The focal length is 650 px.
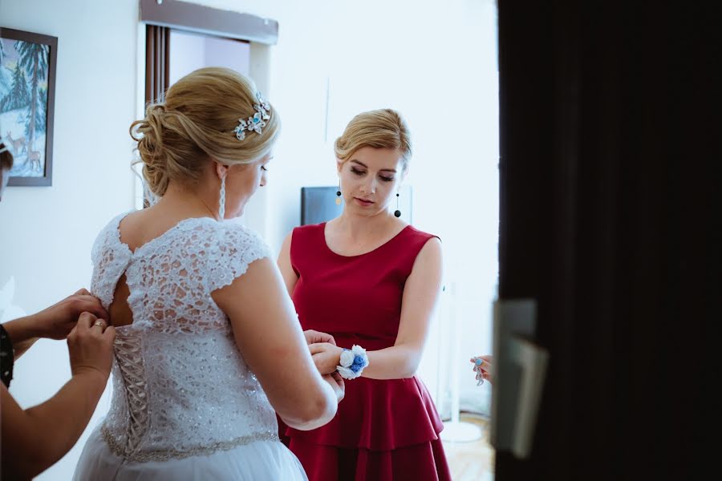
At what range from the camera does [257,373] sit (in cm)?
112

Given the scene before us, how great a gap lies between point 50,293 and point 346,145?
158cm

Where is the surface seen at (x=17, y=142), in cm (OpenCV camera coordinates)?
(-134, -38, 254)

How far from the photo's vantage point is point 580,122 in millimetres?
570

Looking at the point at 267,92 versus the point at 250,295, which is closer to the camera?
the point at 250,295

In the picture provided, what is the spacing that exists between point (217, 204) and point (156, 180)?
0.48 feet

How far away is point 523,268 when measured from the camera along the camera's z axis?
1.94 feet

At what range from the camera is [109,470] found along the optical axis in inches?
46.3

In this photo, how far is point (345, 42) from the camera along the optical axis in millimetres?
4004

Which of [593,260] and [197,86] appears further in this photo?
[197,86]

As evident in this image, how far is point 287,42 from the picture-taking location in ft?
12.1

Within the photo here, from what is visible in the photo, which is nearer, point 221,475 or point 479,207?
point 221,475

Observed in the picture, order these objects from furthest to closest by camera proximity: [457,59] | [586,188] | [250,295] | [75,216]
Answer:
1. [457,59]
2. [75,216]
3. [250,295]
4. [586,188]

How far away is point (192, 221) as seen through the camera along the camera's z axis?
113cm

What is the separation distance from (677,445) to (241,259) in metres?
0.70

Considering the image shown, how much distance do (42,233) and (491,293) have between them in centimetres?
297

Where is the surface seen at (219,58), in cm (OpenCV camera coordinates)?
(-115, -149, 529)

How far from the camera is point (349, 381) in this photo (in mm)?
1780

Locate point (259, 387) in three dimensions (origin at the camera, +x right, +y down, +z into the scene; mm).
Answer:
(-193, 280, 1235)

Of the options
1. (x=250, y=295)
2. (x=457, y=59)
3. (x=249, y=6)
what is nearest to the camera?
(x=250, y=295)

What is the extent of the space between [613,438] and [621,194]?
0.72 ft

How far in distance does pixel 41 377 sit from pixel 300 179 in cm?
177

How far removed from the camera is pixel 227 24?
332 centimetres
